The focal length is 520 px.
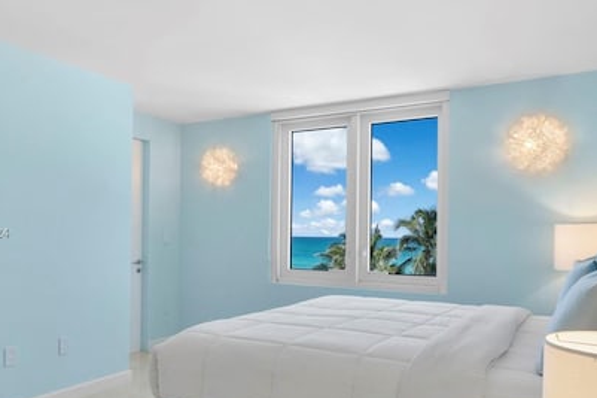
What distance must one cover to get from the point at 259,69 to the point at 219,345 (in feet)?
7.39

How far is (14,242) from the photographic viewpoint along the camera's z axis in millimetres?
3394

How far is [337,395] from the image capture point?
190cm

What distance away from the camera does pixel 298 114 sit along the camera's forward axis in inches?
197

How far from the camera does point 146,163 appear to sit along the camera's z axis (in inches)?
209

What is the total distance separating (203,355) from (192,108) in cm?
324

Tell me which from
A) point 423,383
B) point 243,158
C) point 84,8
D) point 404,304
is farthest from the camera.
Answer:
point 243,158

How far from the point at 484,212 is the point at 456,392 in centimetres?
263

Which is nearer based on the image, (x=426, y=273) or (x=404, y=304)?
(x=404, y=304)

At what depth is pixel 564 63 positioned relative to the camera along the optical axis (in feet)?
12.0

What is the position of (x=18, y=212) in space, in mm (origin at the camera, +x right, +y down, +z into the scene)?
(-1863, 93, 3435)

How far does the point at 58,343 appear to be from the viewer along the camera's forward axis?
3639 mm

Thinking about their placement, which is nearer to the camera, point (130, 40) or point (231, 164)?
point (130, 40)

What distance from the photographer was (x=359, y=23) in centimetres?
302

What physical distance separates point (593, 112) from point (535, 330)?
1932 mm

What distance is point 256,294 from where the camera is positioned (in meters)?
5.13

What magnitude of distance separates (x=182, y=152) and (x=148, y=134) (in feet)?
1.71

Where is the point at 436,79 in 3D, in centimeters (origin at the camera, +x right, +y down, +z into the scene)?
(105, -90, 403)

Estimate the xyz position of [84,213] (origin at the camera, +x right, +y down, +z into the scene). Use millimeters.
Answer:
(-1627, 118, 3919)

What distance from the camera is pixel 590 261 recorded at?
2708 millimetres

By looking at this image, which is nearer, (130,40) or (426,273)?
(130,40)

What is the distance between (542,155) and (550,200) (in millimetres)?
338

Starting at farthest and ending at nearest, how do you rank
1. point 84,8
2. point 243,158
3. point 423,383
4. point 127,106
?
point 243,158, point 127,106, point 84,8, point 423,383
